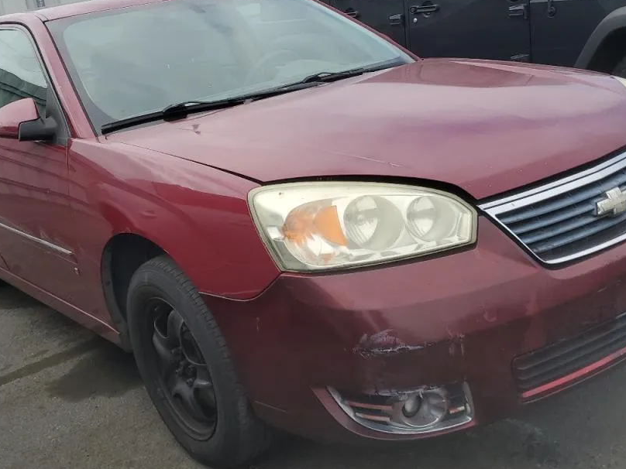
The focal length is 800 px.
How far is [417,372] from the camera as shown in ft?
6.33

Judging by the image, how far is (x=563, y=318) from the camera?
2.02 meters

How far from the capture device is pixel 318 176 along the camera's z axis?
206 cm

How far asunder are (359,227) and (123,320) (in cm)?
118

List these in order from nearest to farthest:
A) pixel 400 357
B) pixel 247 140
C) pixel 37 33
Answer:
pixel 400 357
pixel 247 140
pixel 37 33

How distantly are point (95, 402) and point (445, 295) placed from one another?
1.83 m

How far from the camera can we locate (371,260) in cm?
196

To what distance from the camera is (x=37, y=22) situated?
10.4ft

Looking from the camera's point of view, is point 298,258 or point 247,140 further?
point 247,140

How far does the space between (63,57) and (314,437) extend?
1.76m

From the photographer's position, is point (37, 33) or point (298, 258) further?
point (37, 33)

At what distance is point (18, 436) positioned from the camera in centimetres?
301

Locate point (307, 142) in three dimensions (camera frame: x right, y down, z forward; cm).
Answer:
(-2, -26, 226)

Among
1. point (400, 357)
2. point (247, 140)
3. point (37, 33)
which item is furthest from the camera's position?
point (37, 33)

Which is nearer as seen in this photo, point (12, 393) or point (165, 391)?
point (165, 391)

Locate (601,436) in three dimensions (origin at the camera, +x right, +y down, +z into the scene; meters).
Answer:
(0.89, 0.62, 2.53)

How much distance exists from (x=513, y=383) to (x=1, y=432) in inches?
80.5

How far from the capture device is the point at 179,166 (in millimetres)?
2306

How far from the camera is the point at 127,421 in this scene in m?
3.01

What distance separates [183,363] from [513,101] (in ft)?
4.36

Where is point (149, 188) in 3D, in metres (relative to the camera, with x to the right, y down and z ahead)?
(-0.49, -0.14, 2.37)

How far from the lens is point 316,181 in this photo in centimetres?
205

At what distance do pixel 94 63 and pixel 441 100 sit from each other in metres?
1.35
